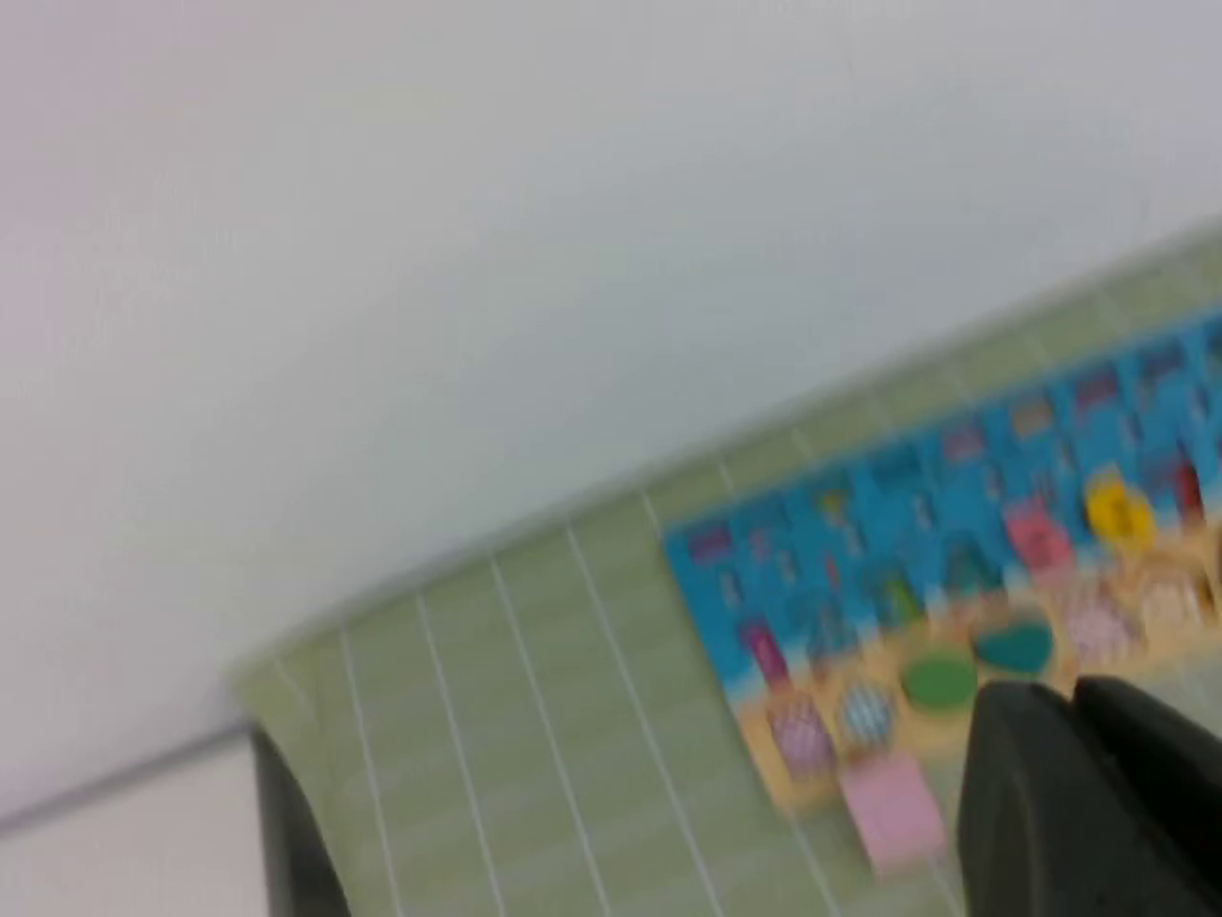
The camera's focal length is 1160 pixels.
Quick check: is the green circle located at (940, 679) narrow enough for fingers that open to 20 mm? no
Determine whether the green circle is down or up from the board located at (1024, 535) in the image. down
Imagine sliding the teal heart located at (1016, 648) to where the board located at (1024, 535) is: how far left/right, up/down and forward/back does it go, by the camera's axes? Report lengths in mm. right: 15 / up: 51 / forward: 33
